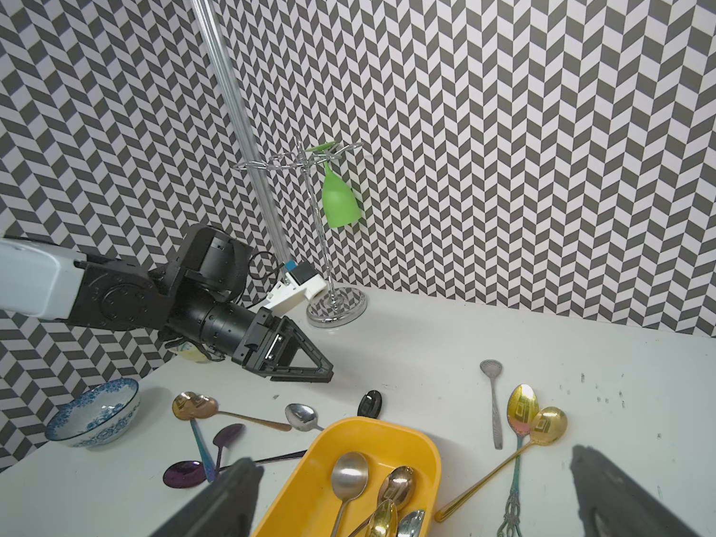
**Please estimate how far the spot at pixel (289, 523) lies from the small silver spoon at (304, 416).
[A] 8.5 cm
[B] 15.1 cm**
[B] 15.1 cm

**For this image, determine the depth of the small silver spoon at (304, 416).
[A] 49.5 cm
[B] 16.5 cm
[C] 85.8 cm
[D] 28.6 cm**
[A] 49.5 cm

**Depth reading at the spot at pixel (62, 84)?
[A] 64.2 cm
[B] 272.5 cm
[C] 132.2 cm
[D] 31.1 cm**
[A] 64.2 cm

**Tell me the distance from the viewpoint to the spot at pixel (614, 145).
[A] 8.4 cm
[B] 45.8 cm
[C] 26.0 cm
[D] 14.8 cm**
[B] 45.8 cm

